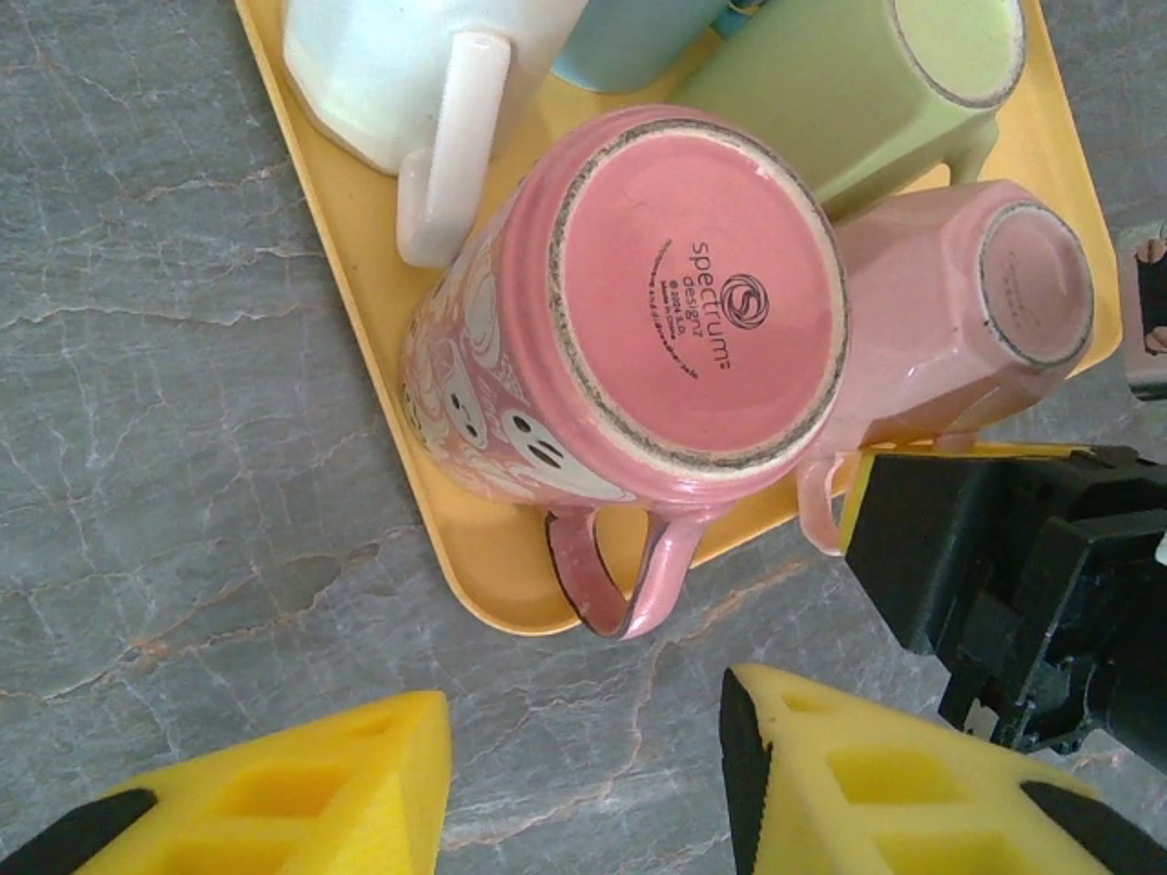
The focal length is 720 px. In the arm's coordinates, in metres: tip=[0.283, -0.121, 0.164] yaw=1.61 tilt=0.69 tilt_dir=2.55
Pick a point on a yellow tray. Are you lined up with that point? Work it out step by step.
Yellow tray: pixel (356, 294)
Going straight down, the gripper lands at: (384, 586)
Gap right in the picture ≈ -0.009 m
Gap up in the picture ≈ 0.095 m
Picture right, in the arm's axes = (cos(yaw), sin(yaw)) = (cos(1.61), sin(1.61)) = (-0.039, 0.999)
Picture up, in the arm's axes = (-sin(yaw), cos(yaw)) = (-0.999, -0.039)
Move = gap right × picture right + gap up × picture up = -0.009 × (-0.039, 0.999) + 0.095 × (-0.999, -0.039) = (-0.095, -0.013) m
Target = tip + move = (0.283, -0.121) + (-0.095, -0.013) = (0.188, -0.134) m
Distance to move = √((-0.095)² + (-0.013)²) = 0.096 m
Lined up (within 0.02 m)? 0.096 ≥ 0.02, so no
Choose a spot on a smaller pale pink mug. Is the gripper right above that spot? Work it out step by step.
Smaller pale pink mug: pixel (985, 301)
Going straight down, the gripper lands at: (384, 586)
Gap right in the picture ≈ 0.126 m
Gap up in the picture ≈ 0.074 m
Picture right, in the arm's axes = (cos(yaw), sin(yaw)) = (cos(1.61), sin(1.61)) = (-0.039, 0.999)
Picture up, in the arm's axes = (-sin(yaw), cos(yaw)) = (-0.999, -0.039)
Move = gap right × picture right + gap up × picture up = 0.126 × (-0.039, 0.999) + 0.074 × (-0.999, -0.039) = (-0.079, 0.123) m
Target = tip + move = (0.283, -0.121) + (-0.079, 0.123) = (0.204, 0.002) m
Distance to move = √((-0.079)² + 0.123²) = 0.146 m
Lined up (within 0.02 m)? 0.146 ≥ 0.02, so no
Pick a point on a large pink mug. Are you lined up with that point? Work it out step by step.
Large pink mug: pixel (693, 310)
Going straight down, the gripper lands at: (384, 586)
Gap right in the picture ≈ 0.044 m
Gap up in the picture ≈ 0.066 m
Picture right, in the arm's axes = (cos(yaw), sin(yaw)) = (cos(1.61), sin(1.61)) = (-0.039, 0.999)
Picture up, in the arm's axes = (-sin(yaw), cos(yaw)) = (-0.999, -0.039)
Move = gap right × picture right + gap up × picture up = 0.044 × (-0.039, 0.999) + 0.066 × (-0.999, -0.039) = (-0.068, 0.041) m
Target = tip + move = (0.283, -0.121) + (-0.068, 0.041) = (0.215, -0.080) m
Distance to move = √((-0.068)² + 0.041²) = 0.079 m
Lined up (within 0.02 m)? 0.079 ≥ 0.02, so no
